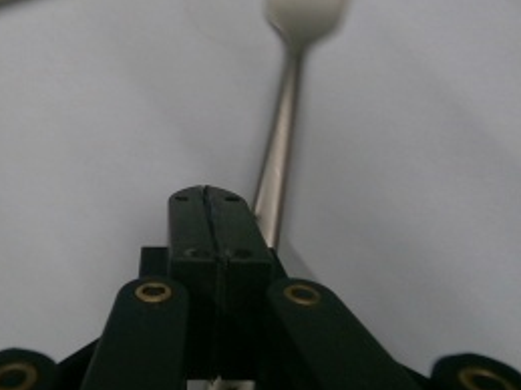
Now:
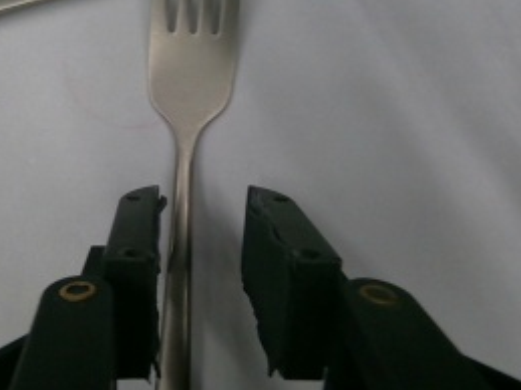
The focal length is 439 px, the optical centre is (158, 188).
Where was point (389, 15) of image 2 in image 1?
out of view
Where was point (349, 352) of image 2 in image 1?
on the gripper
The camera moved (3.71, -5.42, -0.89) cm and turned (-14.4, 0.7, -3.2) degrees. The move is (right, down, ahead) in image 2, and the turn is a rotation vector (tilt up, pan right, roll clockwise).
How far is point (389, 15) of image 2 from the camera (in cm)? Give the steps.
In image 1: out of view, so can't triangulate
Depth by eye ≈ 11.9 cm
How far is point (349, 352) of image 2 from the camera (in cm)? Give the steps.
In image 1: it moves with the camera, so can't triangulate
Depth by eye ≈ 6.2 cm
